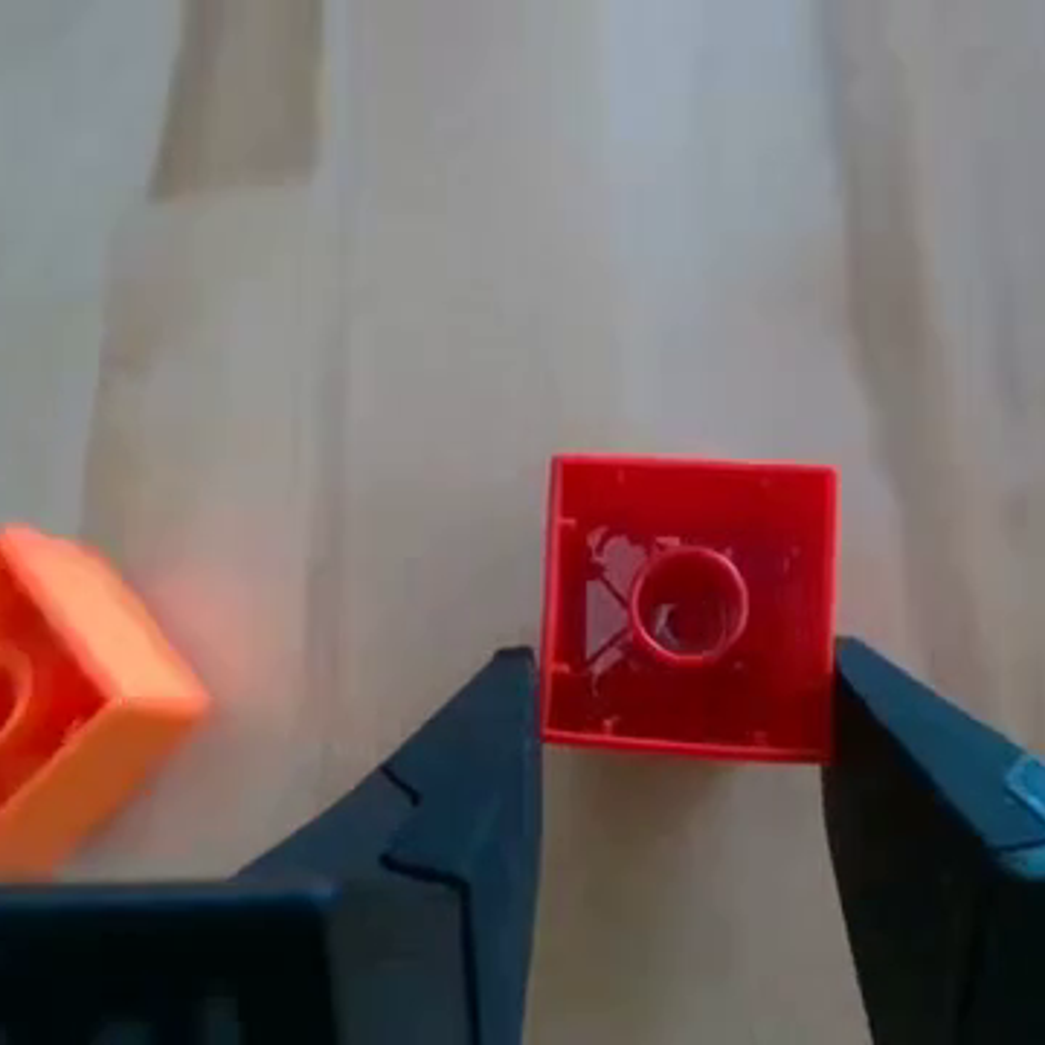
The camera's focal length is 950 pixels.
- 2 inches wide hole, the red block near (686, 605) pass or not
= Yes
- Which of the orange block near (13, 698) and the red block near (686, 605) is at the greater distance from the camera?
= orange block
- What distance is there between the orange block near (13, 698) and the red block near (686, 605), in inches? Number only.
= 4
